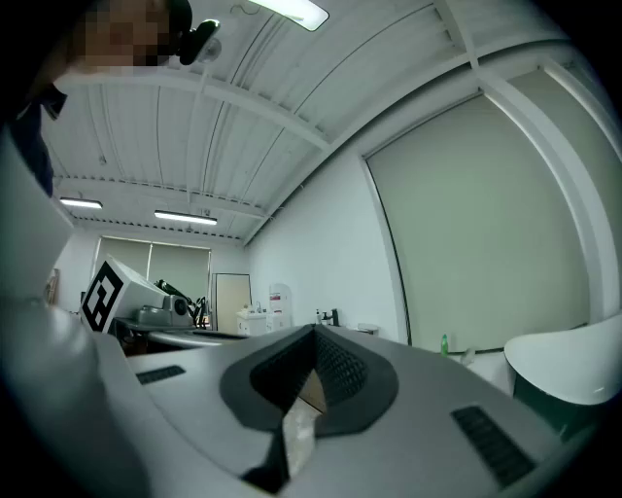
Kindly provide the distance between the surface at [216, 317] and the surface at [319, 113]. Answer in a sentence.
A string stretched from the surface at [216, 317] to the surface at [319, 113] would measure 4.7 m.

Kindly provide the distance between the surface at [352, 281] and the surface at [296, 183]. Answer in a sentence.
A string stretched from the surface at [352, 281] to the surface at [296, 183] would measure 1.8 m.

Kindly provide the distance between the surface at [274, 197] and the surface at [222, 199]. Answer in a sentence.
A string stretched from the surface at [274, 197] to the surface at [222, 199] would measure 1.1 m.

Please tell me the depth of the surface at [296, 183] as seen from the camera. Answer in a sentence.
The picture puts the surface at [296, 183] at a depth of 2.3 m.

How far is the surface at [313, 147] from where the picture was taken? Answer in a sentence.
In this image, the depth of the surface at [313, 147] is roughly 1.9 m.

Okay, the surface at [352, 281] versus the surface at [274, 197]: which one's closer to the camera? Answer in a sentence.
Measured from the camera, the closer of the surface at [352, 281] and the surface at [274, 197] is the surface at [352, 281].

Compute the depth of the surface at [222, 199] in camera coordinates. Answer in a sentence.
Seen from the camera, the surface at [222, 199] lies at a depth of 2.7 m.

